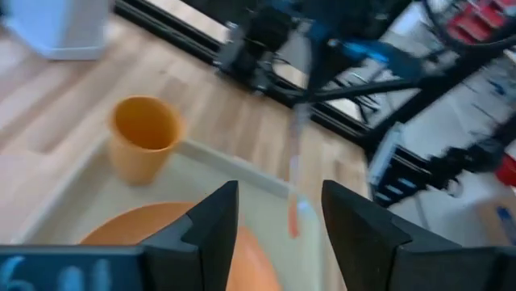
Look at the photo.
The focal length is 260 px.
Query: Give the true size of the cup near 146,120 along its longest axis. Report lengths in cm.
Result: Roughly 10.6 centimetres at its longest.
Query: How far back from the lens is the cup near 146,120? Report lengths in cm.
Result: 32.6 centimetres or so.
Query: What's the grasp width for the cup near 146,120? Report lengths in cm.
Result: Around 7.3 centimetres across.
